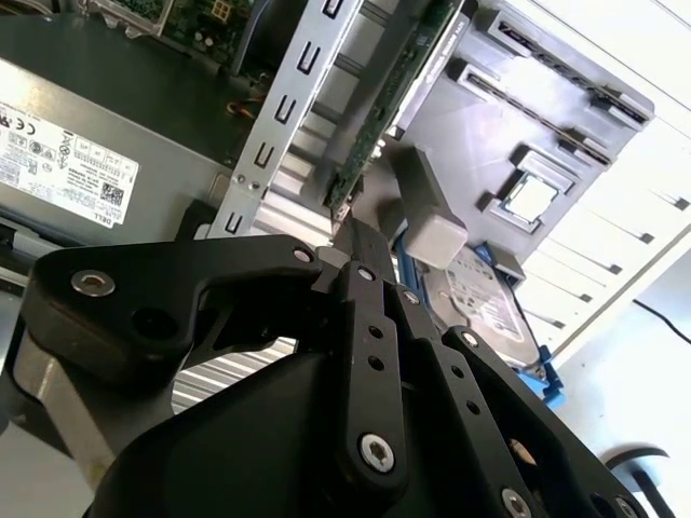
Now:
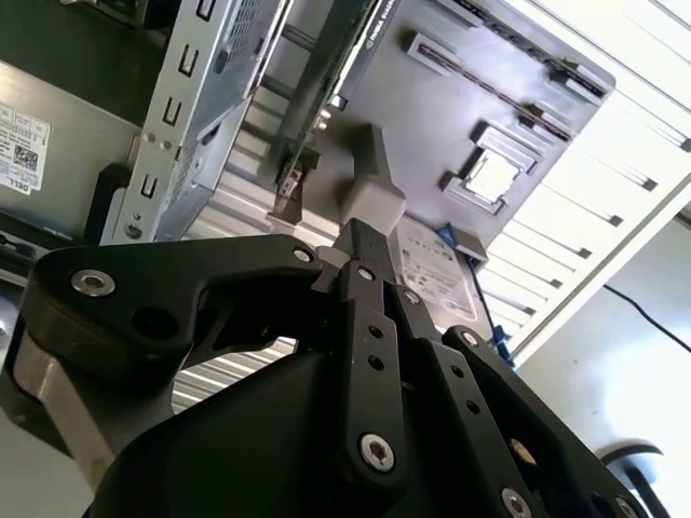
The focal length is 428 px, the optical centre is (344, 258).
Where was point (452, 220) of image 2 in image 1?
[489, 239]
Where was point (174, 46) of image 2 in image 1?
[273, 96]
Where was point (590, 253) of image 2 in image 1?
[620, 269]
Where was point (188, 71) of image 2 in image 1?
[283, 119]
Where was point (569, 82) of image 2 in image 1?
[612, 109]
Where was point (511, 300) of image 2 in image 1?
[542, 315]
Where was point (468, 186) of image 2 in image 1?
[507, 206]
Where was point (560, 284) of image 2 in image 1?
[590, 299]
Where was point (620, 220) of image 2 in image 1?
[651, 238]
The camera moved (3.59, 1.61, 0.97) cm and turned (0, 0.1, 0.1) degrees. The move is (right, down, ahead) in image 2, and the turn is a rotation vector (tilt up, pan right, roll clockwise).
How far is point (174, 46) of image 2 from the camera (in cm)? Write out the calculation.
Match in image 1: (273, 96)
Lens distortion: small
With the camera's turn undone = (273, 96) rotated by (0, -0.1, -0.1) degrees = (272, 96)
Parallax in x = 272 - 174 = 98 px
Pixels from centre = 272 - 344 = -72 px
Depth = (focal length × move right - pixels from centre × move ahead) / parallax = (428 × 3.59 - (-72) × 0.97) / 98 = (1536.52 - (-69.84)) / 98 = 1606.36 / 98 = 16.4 cm
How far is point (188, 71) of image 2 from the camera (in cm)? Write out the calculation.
Match in image 1: (283, 119)
Lens distortion: small
With the camera's turn undone = (283, 119) rotated by (0, -0.1, -0.1) degrees = (282, 119)
Parallax in x = 282 - 188 = 94 px
Pixels from centre = 282 - 344 = -62 px
Depth = (focal length × move right - pixels from centre × move ahead) / parallax = (428 × 3.59 - (-62) × 0.97) / 94 = (1536.52 - (-60.14)) / 94 = 1596.66 / 94 = 17.0 cm
